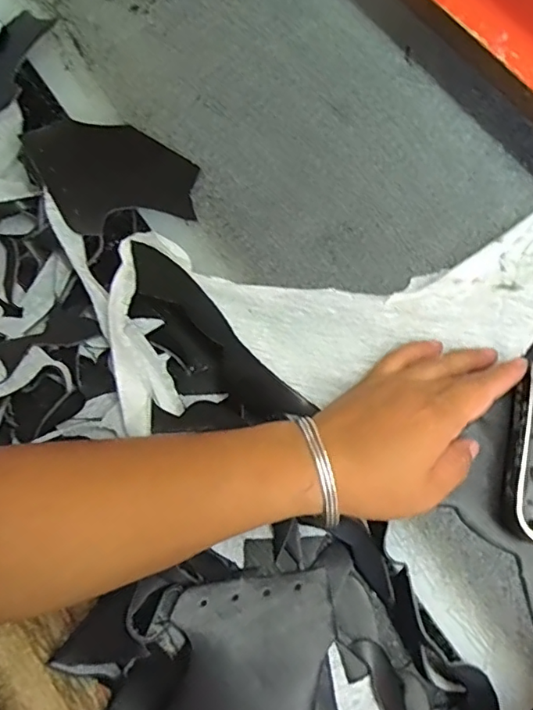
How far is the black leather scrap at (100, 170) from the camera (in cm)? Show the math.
Opposite edges: (31, 168), (199, 168)
Actual size: about 13.1 cm
Size in pixels = 199 - 31 = 168 px
Focal length: about 550 px
Depth = focal length * actual size / size in pixels = 550 * 13.1 / 168 = 42.9 cm
